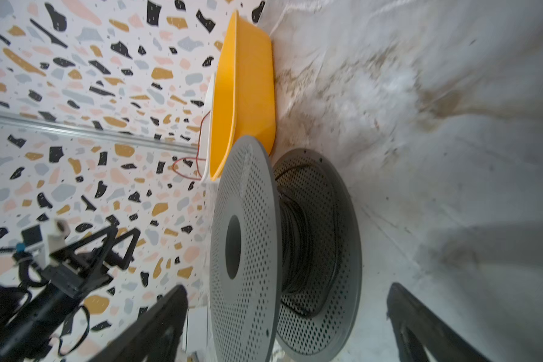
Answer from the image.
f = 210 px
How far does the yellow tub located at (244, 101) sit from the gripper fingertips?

roughly 22.2 cm

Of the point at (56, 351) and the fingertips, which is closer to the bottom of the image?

The point at (56, 351) is closer to the bottom edge than the fingertips.

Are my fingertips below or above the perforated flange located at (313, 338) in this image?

The fingertips appear above the perforated flange located at (313, 338) in the image.

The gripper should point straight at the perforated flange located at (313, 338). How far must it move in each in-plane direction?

Shift 2.4 cm right and 11.0 cm down.

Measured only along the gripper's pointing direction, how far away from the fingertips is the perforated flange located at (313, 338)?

Roughly 3.9 cm.

